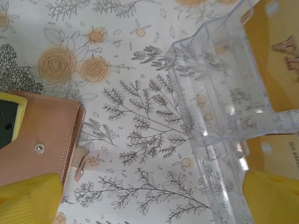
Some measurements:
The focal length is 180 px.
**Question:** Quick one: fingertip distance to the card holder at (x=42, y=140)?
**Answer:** The gap is 134 millimetres.

